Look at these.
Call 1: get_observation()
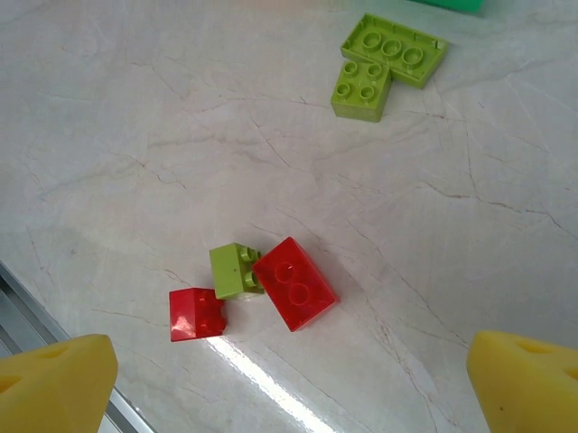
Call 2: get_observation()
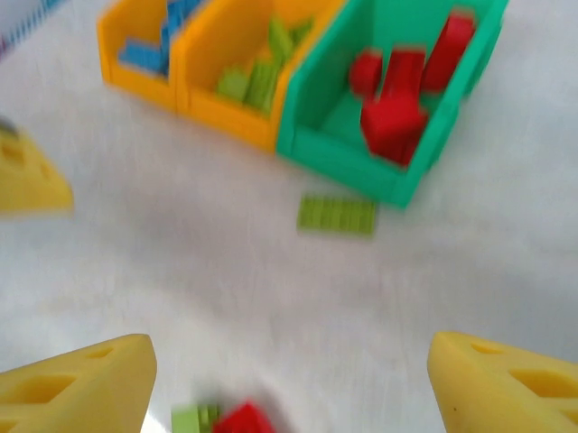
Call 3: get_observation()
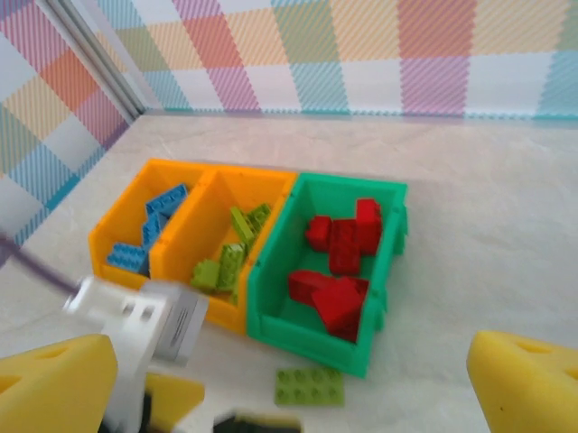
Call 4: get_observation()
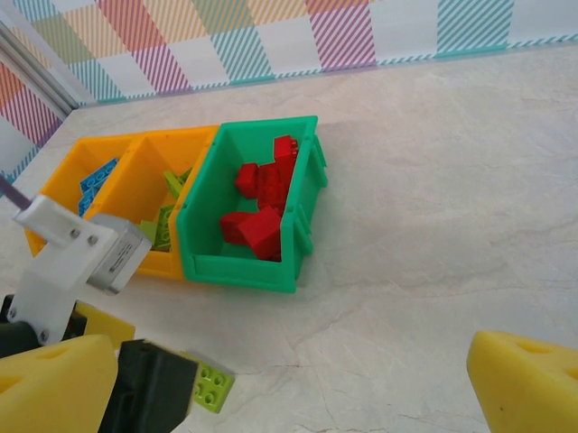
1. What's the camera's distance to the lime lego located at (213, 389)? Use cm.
31.1 cm
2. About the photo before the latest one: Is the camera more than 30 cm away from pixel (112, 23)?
Yes
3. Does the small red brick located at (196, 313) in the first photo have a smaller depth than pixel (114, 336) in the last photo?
Yes
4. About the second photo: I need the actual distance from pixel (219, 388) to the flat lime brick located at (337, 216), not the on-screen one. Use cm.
16.3 cm
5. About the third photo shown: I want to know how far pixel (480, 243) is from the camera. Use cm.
37.4 cm
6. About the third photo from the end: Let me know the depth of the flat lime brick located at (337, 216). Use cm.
29.7 cm
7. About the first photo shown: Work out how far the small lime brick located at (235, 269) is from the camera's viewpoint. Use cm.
21.6 cm
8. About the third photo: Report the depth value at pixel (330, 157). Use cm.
52.2 cm
